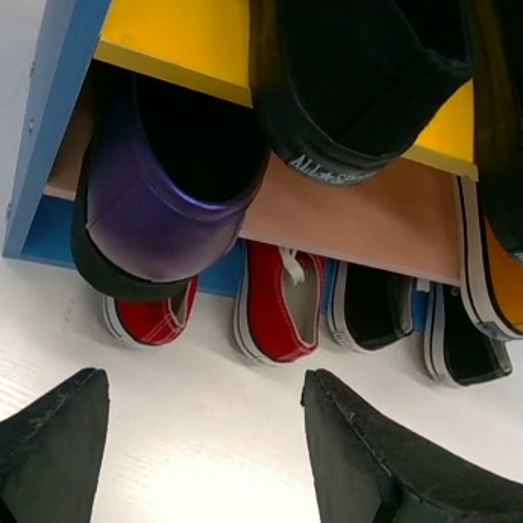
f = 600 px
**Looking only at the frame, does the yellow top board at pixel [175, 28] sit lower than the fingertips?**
No.

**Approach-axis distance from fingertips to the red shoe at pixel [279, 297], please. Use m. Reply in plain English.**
I'd say 0.22 m.

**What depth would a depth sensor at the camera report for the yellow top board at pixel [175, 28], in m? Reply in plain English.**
0.23 m from the camera.

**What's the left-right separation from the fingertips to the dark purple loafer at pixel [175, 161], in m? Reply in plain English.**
0.02 m left, roughly.

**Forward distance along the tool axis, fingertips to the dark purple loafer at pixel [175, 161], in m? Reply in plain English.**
The dark purple loafer at pixel [175, 161] is 0.14 m ahead.

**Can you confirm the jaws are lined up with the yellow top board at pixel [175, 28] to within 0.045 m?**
yes

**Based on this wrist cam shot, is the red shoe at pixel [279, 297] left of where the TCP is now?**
no

